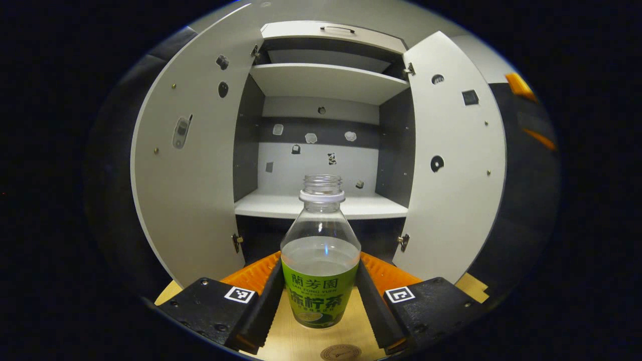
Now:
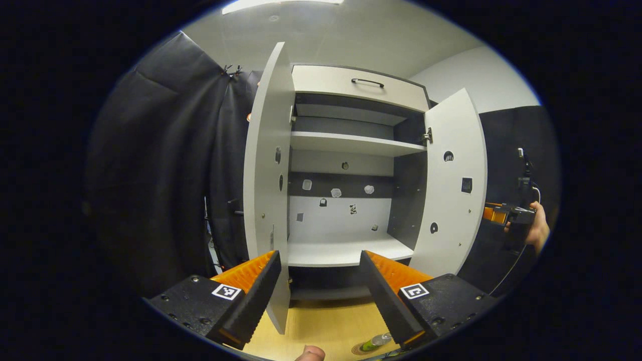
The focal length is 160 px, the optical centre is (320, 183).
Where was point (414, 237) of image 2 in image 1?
[407, 190]
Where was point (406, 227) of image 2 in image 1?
[397, 177]
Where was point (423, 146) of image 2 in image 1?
[406, 81]
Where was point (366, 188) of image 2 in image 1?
[347, 135]
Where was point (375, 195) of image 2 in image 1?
[359, 144]
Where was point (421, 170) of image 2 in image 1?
[407, 108]
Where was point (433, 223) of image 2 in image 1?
[435, 157]
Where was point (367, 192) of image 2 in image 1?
[349, 139]
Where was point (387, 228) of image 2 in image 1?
[376, 186]
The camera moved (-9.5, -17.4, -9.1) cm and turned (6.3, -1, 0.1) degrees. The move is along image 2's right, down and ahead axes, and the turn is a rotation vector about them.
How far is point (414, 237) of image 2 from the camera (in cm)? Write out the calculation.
Match in image 1: (407, 190)
Lens distortion: too large to triangulate
Depth ≈ 50.4 cm
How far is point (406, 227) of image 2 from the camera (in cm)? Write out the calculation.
Match in image 1: (397, 177)
Lens distortion: too large to triangulate
Depth ≈ 57.3 cm
